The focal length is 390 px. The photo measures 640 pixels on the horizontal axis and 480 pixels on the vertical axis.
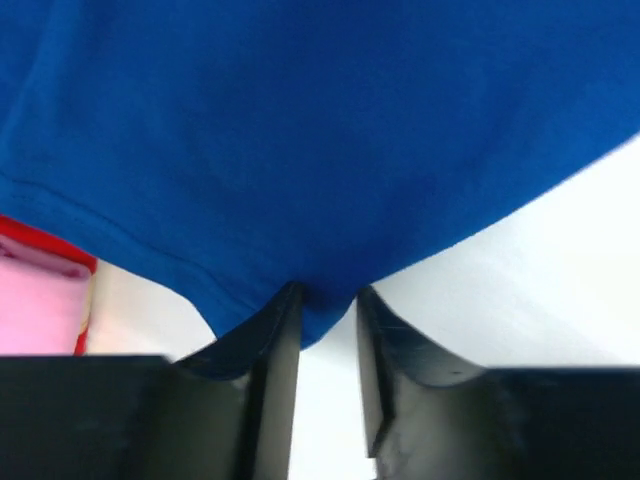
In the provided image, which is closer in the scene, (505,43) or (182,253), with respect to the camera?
(505,43)

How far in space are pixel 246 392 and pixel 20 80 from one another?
135 millimetres

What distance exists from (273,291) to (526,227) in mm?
90

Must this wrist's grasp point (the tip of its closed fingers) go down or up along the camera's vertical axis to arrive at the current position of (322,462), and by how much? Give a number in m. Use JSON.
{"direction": "down", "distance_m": 0.135}

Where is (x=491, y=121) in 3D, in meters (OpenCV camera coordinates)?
(0.044, -0.031, 0.102)

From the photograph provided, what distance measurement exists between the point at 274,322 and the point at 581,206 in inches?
3.58

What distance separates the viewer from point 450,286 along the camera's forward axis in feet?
0.456

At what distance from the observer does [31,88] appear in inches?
4.78

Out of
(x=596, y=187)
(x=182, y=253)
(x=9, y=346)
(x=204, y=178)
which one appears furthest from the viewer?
(x=9, y=346)

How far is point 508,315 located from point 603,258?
0.037 meters

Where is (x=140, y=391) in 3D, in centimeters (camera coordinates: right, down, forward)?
(-1.5, 1.3, 3.2)

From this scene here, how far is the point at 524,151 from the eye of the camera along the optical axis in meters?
0.104

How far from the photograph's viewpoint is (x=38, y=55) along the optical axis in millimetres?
116

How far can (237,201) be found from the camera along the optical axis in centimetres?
13.2

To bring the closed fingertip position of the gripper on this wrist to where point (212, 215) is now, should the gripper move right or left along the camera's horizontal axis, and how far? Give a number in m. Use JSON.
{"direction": "left", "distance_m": 0.040}

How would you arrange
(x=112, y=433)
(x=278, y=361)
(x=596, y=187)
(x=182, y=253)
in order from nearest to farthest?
(x=112, y=433)
(x=278, y=361)
(x=596, y=187)
(x=182, y=253)

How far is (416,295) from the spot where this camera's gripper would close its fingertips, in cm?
3.3

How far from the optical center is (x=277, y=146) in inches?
4.66

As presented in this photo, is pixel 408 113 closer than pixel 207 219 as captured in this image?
Yes

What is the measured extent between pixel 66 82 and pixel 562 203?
0.152 m

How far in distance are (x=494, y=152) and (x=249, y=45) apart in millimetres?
72

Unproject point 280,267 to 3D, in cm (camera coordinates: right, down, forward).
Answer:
(-1.6, 1.0, 14.4)

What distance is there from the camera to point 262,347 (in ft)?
0.274

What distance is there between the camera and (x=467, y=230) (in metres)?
0.123

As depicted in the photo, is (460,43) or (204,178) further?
(204,178)

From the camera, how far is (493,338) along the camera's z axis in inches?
5.93

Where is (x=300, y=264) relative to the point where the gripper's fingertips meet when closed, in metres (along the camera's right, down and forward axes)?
(-0.010, -0.011, -0.008)
